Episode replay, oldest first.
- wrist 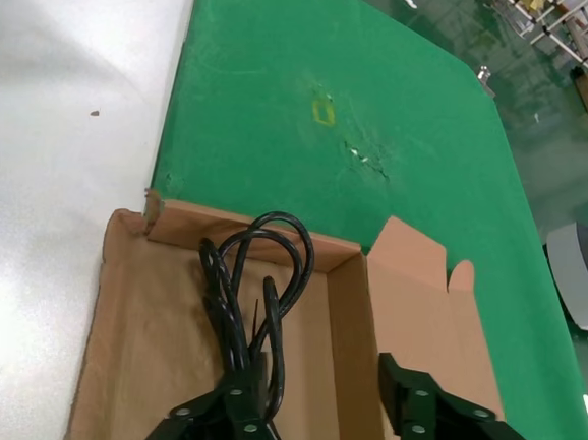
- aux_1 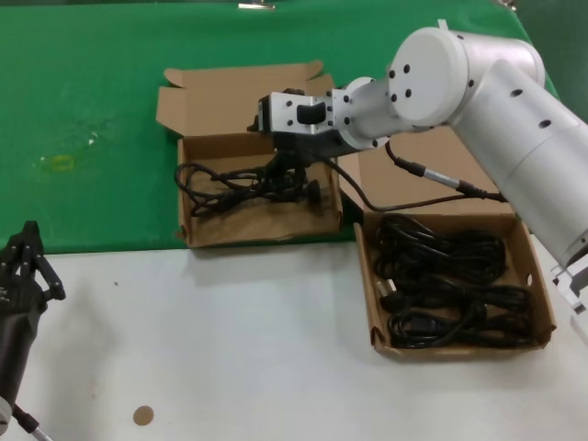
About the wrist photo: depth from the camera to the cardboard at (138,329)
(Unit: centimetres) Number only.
27.6

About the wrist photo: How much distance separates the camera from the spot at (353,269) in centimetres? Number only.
35.7

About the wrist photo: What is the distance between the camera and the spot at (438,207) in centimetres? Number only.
53.7

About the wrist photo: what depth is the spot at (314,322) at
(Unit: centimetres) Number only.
35.7

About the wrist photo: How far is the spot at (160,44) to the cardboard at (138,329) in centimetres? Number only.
29.0

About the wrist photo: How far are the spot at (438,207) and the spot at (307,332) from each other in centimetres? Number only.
28.6

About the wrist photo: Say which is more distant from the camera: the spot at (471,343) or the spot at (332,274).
spot at (471,343)

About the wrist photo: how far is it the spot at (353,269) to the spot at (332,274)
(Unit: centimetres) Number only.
2.8

